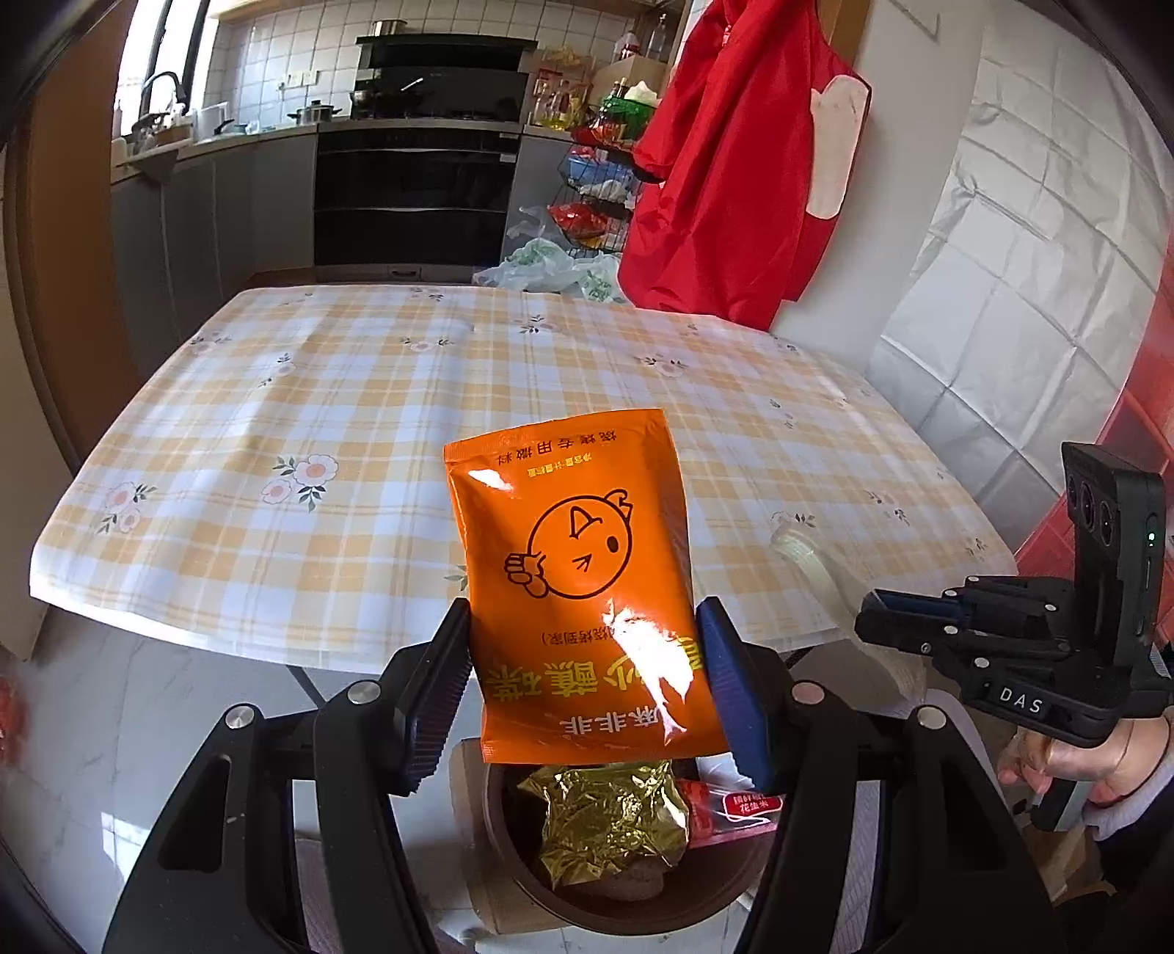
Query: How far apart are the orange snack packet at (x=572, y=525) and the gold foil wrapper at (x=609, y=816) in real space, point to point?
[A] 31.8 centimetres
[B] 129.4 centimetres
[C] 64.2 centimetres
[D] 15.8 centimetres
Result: A
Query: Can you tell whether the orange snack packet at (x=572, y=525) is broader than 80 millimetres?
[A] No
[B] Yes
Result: A
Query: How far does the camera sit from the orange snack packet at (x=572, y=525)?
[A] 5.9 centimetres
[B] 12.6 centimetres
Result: B
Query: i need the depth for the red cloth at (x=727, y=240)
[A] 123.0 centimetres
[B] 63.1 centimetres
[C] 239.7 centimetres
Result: B
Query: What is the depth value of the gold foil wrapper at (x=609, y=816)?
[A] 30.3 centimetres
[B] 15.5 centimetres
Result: A
